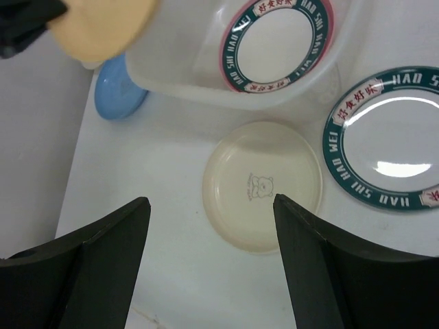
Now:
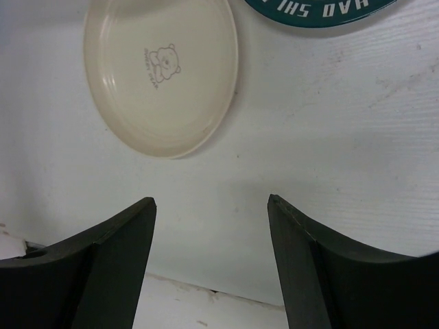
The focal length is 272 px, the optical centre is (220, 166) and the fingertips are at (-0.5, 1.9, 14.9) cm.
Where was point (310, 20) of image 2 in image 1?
[371, 200]
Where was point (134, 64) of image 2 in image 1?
[239, 179]
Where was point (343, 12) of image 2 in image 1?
[392, 204]
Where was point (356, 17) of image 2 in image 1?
[400, 209]
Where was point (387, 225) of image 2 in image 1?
out of view
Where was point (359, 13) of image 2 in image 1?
[402, 208]
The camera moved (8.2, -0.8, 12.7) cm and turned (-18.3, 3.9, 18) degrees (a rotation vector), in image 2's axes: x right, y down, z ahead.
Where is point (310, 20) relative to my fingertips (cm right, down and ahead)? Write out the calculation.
Same point in image 1: (371, 200)
Lens distortion: small
Without the rotation = (371, 200) rotated by (18.3, -3.9, -18) degrees = (342, 68)
Disparity in y = 68 - 20 = 48 px
Pixels from centre = 68 - 166 = -98 px
Depth = (focal length · move down - pixels from centre · move ahead) / disparity = (272 · (-0.8) - (-98) · 12.7) / 48 = (-217.6 - (-1244.6)) / 48 = 1027 / 48 = 21.4 cm
Right of the camera = (x - centre x) · depth / focal length = (310 - 220) · 21.4 / 272 = 7.1 cm
Down from the camera = (y - centre y) · depth / focal length = (20 - 166) · 21.4 / 272 = -11.5 cm
From the fingertips = (right, down, depth) - fingertips = (7.1, -11.5, 21.4) - (-0.5, 1.9, 14.9) = (7.6, -13.4, 6.5) cm
Between the fingers? no
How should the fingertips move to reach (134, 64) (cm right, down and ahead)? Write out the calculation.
Same point in image 1: (239, 179)
Lens distortion: small
Without the rotation = (239, 179) rotated by (18.3, -3.9, -18) degrees = (210, 88)
Disparity in x = 210 - 134 = 76 px
Pixels from centre = 210 - 220 = -10 px
Depth = (focal length · move right - pixels from centre · move ahead) / disparity = (272 · 8.2 - (-10) · 12.7) / 76 = (2230.4 - (-127)) / 76 = 2357.4 / 76 = 31.0 cm
Right of the camera = (x - centre x) · depth / focal length = (134 - 220) · 31.0 / 272 = -9.8 cm
Down from the camera = (y - centre y) · depth / focal length = (64 - 166) · 31.0 / 272 = -11.6 cm
From the fingertips = (right, down, depth) - fingertips = (-9.8, -11.6, 31.0) - (-0.5, 1.9, 14.9) = (-9.3, -13.5, 16.1) cm
Between the fingers? no
